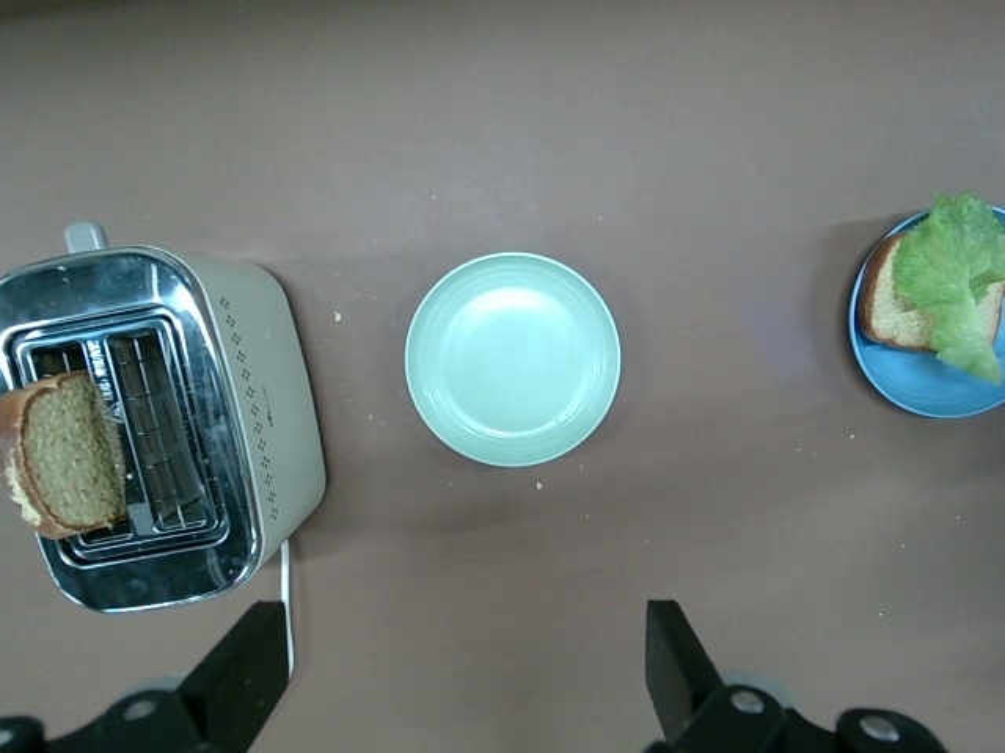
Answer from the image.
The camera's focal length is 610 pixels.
> how wide would u say the plate at (x=511, y=349) is
[centimeters]
About 19.9 centimetres.
> Of the plate at (x=511, y=349) and the toaster, which one is farther from the camera?
The plate is further away.
